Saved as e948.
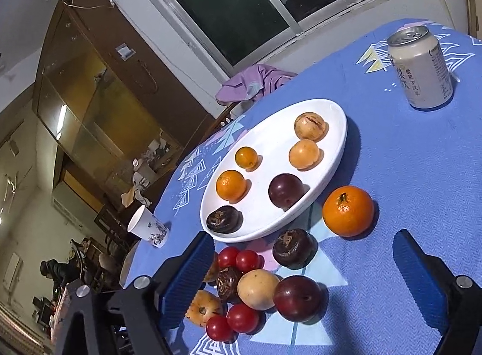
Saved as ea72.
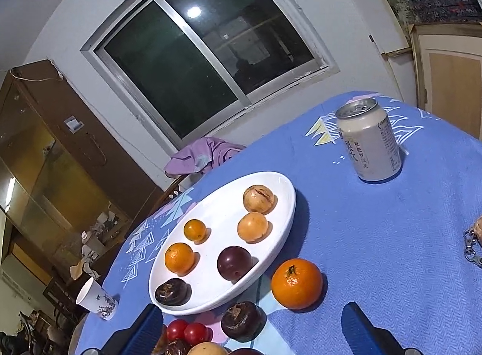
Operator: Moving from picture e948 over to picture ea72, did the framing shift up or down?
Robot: up
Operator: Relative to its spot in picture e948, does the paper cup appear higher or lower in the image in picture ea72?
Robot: lower
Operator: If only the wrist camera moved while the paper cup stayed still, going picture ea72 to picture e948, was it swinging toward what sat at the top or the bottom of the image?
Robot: the bottom
